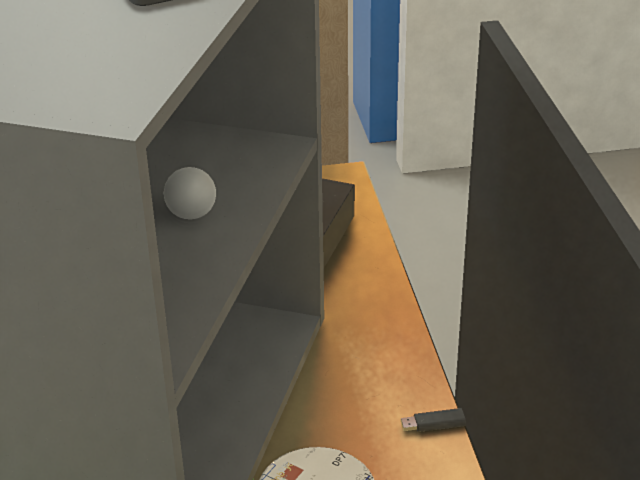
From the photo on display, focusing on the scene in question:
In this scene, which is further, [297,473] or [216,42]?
[297,473]

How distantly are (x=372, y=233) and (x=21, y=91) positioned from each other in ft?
2.041

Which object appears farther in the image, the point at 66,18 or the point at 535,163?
the point at 535,163

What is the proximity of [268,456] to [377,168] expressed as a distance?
152.1 centimetres

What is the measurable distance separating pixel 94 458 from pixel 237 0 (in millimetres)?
319

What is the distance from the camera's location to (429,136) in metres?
2.420

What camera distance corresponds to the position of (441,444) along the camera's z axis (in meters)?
1.016

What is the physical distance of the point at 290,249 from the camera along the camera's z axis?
110.0 cm

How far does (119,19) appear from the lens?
0.765 metres

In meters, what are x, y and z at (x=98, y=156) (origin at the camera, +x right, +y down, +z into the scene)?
(-0.121, -0.046, 0.657)

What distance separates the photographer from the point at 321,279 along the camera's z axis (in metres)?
1.116

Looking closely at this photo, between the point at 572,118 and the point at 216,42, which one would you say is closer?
the point at 216,42

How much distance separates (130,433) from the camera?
2.568ft

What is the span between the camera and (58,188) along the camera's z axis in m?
0.678

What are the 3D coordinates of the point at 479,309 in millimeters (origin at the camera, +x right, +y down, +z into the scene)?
(193, 84, 1459)

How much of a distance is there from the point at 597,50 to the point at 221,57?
1.523 m

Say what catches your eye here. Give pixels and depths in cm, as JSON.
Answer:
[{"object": "ball", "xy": [189, 193], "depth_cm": 90.0}]

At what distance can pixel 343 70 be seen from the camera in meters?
1.478
